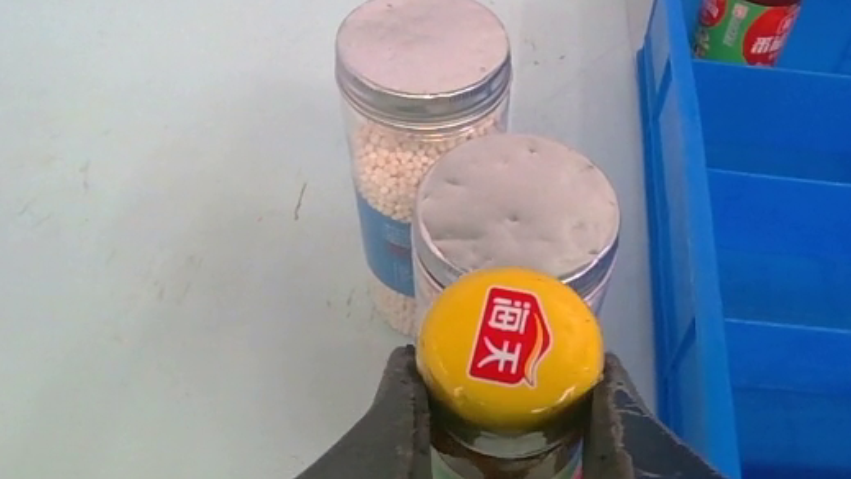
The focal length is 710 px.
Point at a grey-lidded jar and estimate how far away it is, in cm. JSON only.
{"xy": [517, 207], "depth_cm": 19.2}
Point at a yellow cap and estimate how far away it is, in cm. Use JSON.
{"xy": [512, 332], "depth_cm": 12.2}
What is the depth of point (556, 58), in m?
0.47
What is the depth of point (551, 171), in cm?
20.0
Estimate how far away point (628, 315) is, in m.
0.35
